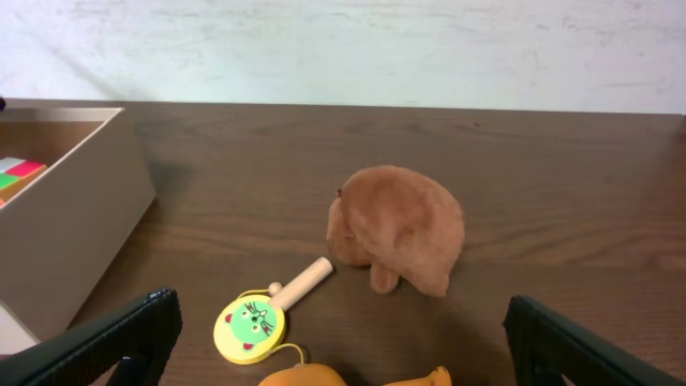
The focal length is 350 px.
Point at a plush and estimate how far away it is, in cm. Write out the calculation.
Location: (397, 223)
Edge pixels: (329, 208), (459, 253)
Apparent span = sqrt((459 - 329)^2 + (253 - 208)^2) = 138 px
True span ≈ 10.6 cm
Distance = focal length * true span / apparent span = 350 * 10.6 / 138 = 26.9 cm
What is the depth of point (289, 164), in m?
0.435
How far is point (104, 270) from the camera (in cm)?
29.3
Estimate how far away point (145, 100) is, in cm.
60.5
